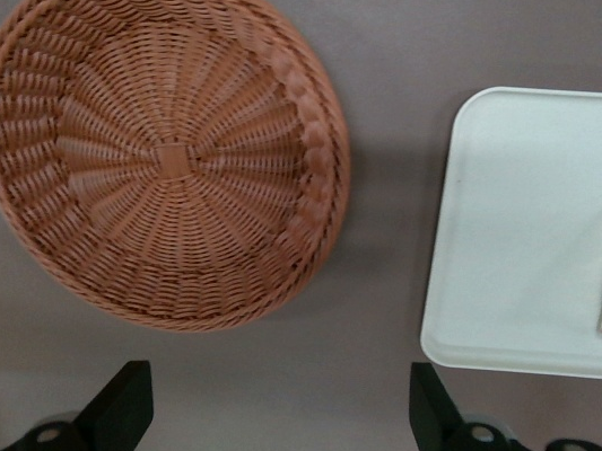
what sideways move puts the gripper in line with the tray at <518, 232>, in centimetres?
19.4 cm to the right, approximately.
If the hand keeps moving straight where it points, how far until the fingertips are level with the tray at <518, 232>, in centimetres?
The tray at <518, 232> is 23.0 cm ahead.
